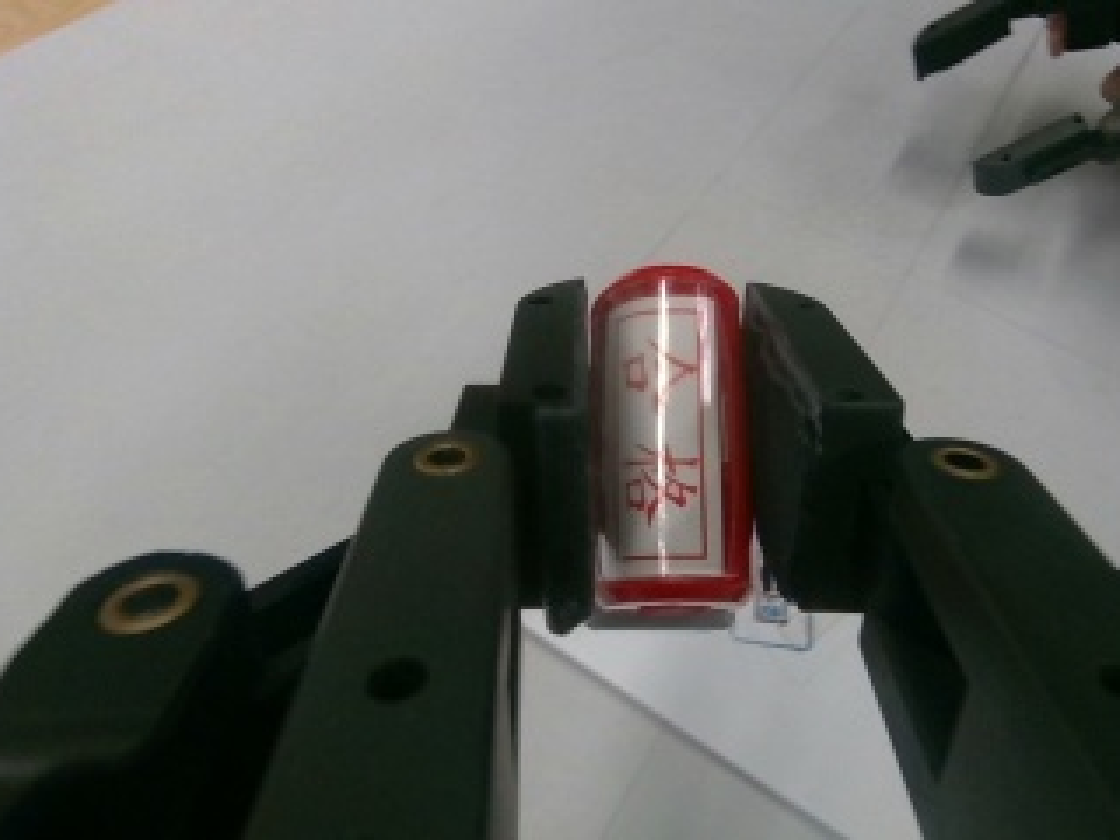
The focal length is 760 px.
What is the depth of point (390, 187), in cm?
31.3
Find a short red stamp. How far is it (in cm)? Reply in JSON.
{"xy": [666, 439], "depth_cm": 10.2}
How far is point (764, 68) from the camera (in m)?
0.387
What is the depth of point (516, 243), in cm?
30.2
